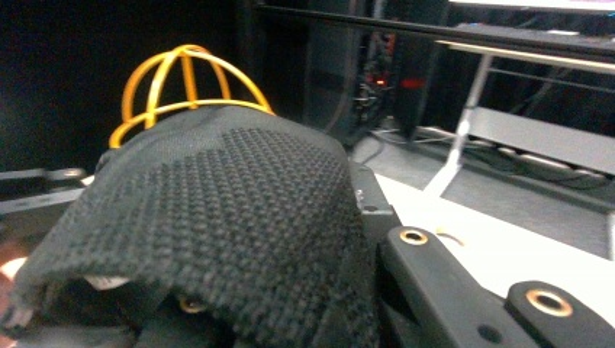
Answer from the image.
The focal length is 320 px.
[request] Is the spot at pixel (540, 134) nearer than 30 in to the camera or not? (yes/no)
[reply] no
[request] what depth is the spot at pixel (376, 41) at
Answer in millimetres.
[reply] 1960 mm
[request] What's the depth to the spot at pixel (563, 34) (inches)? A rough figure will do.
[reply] 51 in
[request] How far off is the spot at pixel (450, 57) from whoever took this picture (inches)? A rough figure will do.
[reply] 72 in
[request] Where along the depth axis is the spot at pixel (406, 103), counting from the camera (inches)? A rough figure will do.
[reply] 71 in
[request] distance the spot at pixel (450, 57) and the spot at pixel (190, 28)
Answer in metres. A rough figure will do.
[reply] 1.42 m
